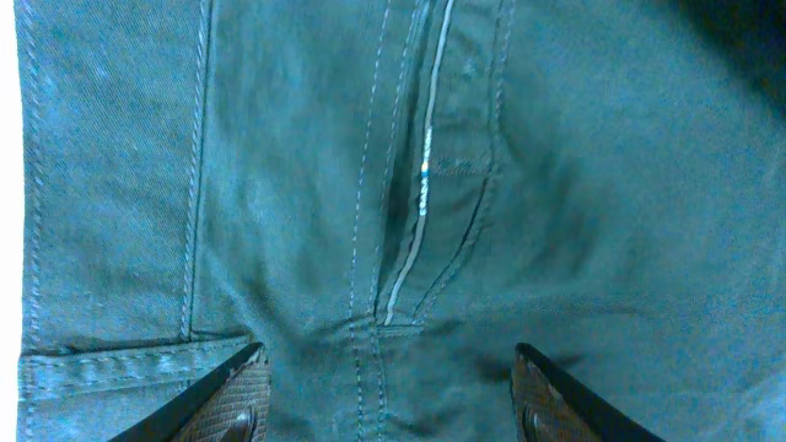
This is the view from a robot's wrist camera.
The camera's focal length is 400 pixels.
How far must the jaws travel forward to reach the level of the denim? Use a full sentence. Moving straight along its axis, the tool tip reaches the level of the denim after 5.6 centimetres.
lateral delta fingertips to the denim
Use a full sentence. The lateral move that lines the hand up with the denim is 5.2 centimetres to the left.
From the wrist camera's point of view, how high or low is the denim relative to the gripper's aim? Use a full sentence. From the hand camera's perspective, the denim is offset from the gripper centerline by 4.8 centimetres up.
